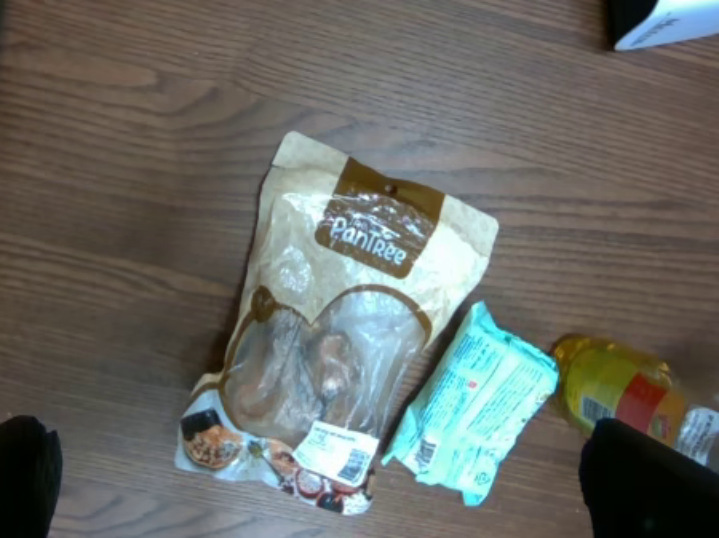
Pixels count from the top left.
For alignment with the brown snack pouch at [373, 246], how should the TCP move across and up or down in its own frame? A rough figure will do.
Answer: Right: 0.05 m, down: 0.07 m.
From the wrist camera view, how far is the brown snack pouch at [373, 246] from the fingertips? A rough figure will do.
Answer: 0.25 m.
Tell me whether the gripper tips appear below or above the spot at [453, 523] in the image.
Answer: Above.
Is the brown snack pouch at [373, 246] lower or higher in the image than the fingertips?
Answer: Higher.
